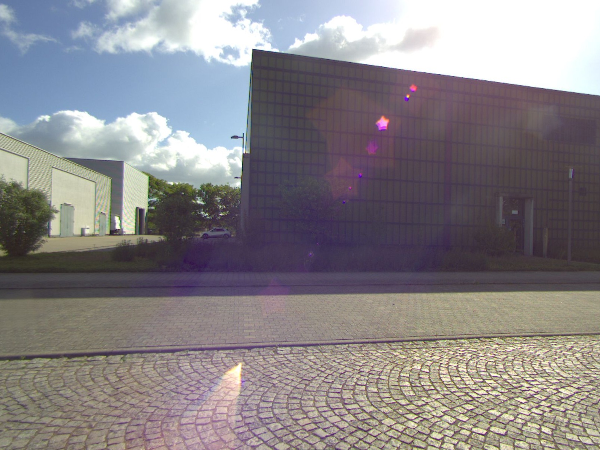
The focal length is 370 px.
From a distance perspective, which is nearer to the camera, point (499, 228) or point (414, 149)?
point (499, 228)

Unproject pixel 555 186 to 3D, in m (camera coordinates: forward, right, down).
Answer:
(22.53, 16.37, -2.38)

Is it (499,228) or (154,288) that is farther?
(499,228)

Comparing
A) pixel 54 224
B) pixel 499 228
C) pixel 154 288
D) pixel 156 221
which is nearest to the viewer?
pixel 154 288

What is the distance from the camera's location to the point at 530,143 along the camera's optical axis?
2207cm

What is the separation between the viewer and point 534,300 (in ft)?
24.0

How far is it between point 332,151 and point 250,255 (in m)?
9.68

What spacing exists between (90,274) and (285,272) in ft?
16.1

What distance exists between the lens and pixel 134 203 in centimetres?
7319

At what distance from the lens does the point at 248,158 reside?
1926cm

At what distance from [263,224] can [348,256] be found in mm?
7322

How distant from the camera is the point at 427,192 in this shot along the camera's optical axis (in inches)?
826

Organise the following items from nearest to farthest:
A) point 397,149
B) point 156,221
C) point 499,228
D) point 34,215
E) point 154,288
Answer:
point 154,288, point 156,221, point 34,215, point 499,228, point 397,149

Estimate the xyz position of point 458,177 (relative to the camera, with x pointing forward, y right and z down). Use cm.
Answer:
(2132, 939, -270)

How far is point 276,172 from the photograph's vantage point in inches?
771

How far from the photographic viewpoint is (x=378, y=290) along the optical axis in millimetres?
8153

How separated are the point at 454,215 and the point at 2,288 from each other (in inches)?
800

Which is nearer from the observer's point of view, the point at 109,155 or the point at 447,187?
the point at 447,187

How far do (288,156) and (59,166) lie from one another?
117 ft

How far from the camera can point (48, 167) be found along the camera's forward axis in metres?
41.0

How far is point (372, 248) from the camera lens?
13313mm

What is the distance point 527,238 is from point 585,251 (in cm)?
370

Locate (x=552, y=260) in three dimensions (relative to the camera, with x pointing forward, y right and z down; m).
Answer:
(14.33, 10.28, 1.40)
